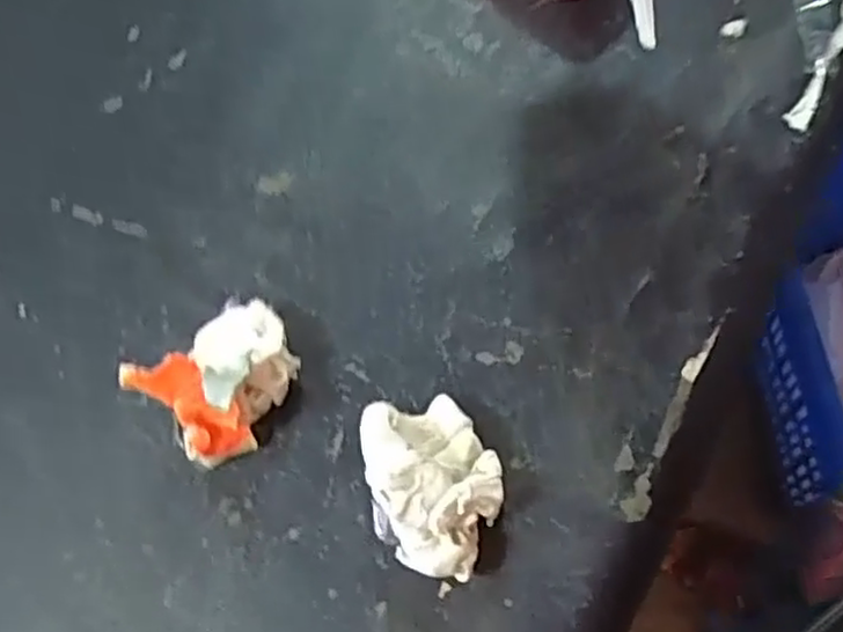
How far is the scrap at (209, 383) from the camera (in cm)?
32.4
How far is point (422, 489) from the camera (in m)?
0.291
